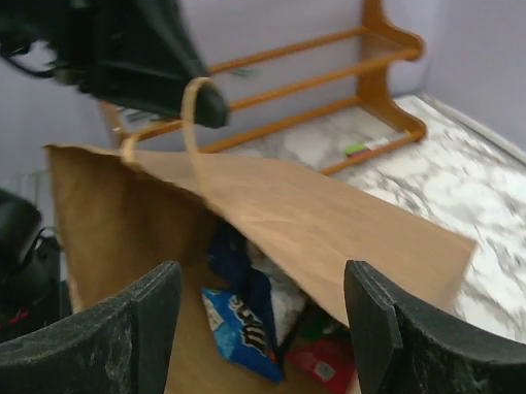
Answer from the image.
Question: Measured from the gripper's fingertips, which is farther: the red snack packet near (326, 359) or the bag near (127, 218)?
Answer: The red snack packet

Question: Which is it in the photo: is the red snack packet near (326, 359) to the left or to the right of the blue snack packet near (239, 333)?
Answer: Right

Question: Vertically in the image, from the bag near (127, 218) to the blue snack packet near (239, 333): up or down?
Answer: Down

